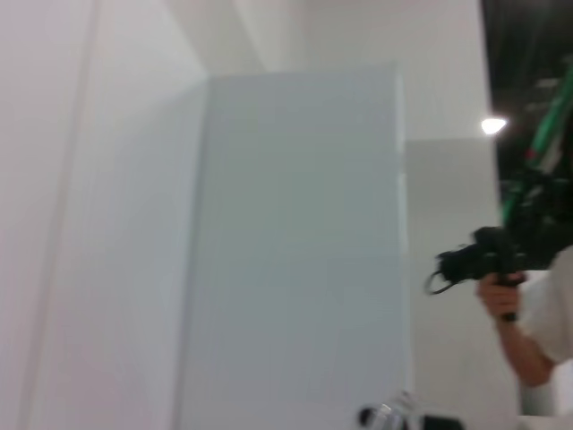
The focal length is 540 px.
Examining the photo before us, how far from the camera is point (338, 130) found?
1030mm

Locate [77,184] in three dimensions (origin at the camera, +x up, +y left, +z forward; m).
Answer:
(0.042, 0.253, 0.684)

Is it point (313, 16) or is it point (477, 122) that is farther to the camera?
point (313, 16)

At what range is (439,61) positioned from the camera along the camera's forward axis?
2192mm

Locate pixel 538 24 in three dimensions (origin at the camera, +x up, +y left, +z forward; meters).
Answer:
(1.349, -1.798, 3.840)

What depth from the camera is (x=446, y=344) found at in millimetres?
1871

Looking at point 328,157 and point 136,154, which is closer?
point 136,154

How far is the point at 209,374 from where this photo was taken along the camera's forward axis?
94.6 cm

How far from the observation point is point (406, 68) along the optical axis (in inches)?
87.33

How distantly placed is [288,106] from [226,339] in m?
0.460

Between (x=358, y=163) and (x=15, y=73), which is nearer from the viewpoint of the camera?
(x=15, y=73)

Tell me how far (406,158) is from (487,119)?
331 millimetres

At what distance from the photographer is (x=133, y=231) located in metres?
0.821

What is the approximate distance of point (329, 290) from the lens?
3.089 feet

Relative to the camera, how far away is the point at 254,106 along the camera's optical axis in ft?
3.571

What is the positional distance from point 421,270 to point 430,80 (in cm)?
77.3

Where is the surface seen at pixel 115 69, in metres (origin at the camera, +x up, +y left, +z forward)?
(0.209, 0.233, 0.774)

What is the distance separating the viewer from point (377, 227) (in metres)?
0.957

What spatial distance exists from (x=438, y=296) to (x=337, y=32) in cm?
119.3

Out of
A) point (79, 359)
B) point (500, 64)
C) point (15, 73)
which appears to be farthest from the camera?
point (500, 64)

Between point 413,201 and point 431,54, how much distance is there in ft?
2.070

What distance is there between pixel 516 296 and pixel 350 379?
360 millimetres

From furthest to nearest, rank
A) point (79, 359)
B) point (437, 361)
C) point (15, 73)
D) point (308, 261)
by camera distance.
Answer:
point (437, 361)
point (308, 261)
point (79, 359)
point (15, 73)
